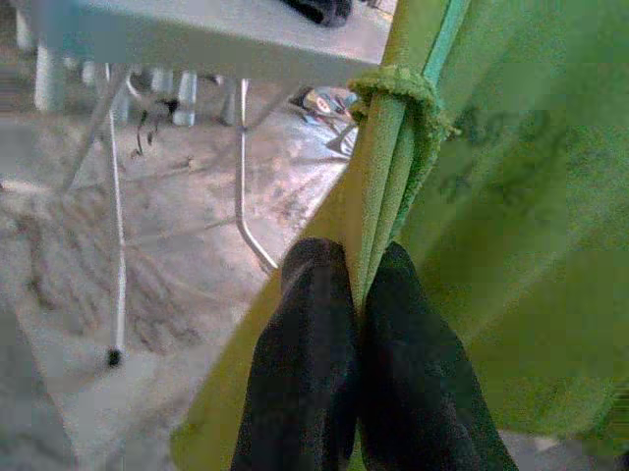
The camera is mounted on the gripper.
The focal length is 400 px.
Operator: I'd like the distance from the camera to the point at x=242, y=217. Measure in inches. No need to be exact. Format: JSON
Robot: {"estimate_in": 43}
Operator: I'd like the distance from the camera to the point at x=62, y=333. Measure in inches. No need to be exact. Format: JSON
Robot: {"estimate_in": 33}
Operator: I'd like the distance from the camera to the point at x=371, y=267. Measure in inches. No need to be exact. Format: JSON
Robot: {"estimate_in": 3}
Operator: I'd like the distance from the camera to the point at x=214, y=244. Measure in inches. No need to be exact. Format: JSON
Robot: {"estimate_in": 46}
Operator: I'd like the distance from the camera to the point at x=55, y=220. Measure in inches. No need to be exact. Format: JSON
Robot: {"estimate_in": 39}
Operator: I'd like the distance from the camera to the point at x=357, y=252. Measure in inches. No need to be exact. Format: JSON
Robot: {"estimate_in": 3}
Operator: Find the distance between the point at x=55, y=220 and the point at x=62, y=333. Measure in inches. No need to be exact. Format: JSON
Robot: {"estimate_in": 13}
